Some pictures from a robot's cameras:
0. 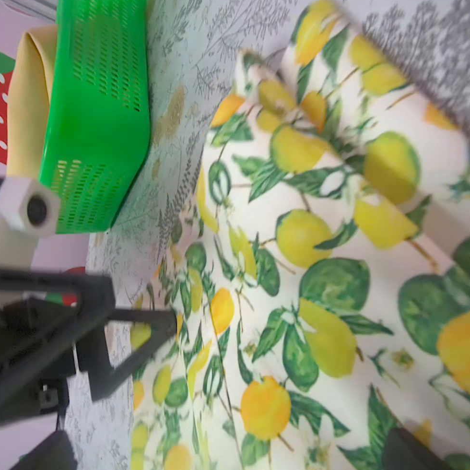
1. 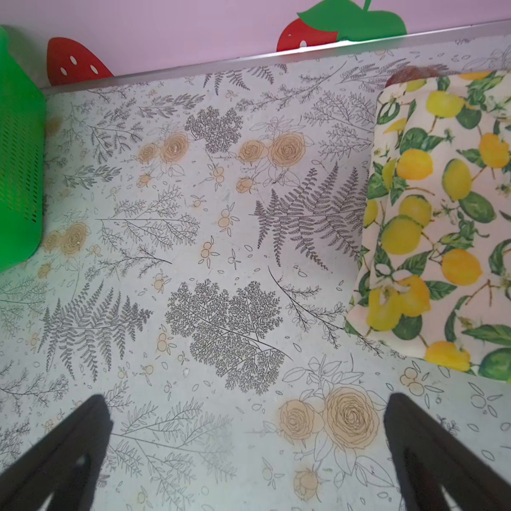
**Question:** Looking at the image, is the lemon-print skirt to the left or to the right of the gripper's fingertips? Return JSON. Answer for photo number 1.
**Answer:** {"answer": "right"}

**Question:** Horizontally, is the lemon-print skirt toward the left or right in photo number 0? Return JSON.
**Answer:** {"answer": "right"}

